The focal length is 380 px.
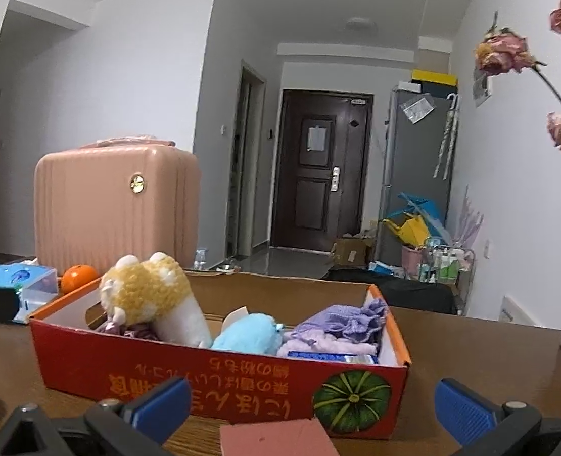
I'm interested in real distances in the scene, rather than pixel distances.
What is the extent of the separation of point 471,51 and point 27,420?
9.732 feet

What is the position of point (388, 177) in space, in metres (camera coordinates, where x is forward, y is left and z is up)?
(2.943, -0.858, 0.423)

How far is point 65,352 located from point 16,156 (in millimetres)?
4180

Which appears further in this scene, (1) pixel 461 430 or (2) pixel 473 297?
(2) pixel 473 297

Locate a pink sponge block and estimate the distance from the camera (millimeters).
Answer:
(280,453), 199 millimeters

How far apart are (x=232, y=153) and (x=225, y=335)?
11.362 feet

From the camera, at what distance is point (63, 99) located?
10.137 ft

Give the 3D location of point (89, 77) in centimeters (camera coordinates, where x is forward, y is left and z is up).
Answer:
(299.3, 178.3, 146.6)

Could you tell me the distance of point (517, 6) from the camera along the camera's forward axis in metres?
1.302

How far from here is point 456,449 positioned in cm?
24.0

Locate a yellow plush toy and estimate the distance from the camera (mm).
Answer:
(144,289), 310 mm

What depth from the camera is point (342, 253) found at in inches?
170.18

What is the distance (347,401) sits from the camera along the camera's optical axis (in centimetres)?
25.1

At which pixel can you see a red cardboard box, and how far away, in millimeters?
(212, 377), 259 millimeters

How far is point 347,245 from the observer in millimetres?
4306

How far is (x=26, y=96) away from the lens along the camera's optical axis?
10.540 feet

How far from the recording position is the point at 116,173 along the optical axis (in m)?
0.551

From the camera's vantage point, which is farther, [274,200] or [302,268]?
[274,200]

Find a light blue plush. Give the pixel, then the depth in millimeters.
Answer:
(245, 334), 328 millimeters

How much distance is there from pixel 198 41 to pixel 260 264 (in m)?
2.411

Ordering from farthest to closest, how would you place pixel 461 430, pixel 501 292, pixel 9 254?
1. pixel 9 254
2. pixel 501 292
3. pixel 461 430
